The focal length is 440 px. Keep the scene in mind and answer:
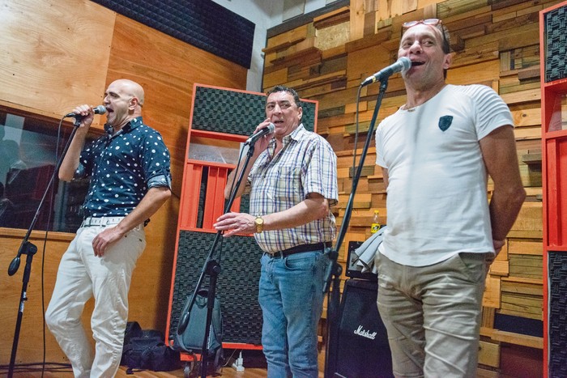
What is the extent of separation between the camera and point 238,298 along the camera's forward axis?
3.34m

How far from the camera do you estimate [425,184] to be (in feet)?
4.13

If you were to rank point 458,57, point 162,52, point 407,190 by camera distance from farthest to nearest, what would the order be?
point 162,52 → point 458,57 → point 407,190

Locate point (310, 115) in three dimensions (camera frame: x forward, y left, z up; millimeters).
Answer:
(3635, -222, 603)

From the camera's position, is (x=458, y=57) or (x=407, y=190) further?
(x=458, y=57)

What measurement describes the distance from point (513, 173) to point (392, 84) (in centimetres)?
250

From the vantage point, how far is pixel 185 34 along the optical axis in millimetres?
4066

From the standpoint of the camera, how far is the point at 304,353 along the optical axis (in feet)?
5.38

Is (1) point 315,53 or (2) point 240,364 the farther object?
(1) point 315,53

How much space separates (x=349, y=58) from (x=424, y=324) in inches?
122

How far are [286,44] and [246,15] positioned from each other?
558 mm

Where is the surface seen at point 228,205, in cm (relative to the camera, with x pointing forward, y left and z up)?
(164, 20, -6)

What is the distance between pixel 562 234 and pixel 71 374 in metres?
3.04

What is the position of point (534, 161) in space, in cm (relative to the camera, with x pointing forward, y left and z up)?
(267, -151, 17)

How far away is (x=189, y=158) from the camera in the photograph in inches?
144

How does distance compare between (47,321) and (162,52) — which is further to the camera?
(162,52)

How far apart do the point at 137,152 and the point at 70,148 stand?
0.48 metres

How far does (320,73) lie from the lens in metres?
4.14

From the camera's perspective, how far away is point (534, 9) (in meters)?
2.87

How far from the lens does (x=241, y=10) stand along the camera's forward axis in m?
4.55

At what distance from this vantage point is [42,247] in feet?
10.5

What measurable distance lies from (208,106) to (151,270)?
1446mm

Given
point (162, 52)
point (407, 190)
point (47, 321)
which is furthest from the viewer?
point (162, 52)
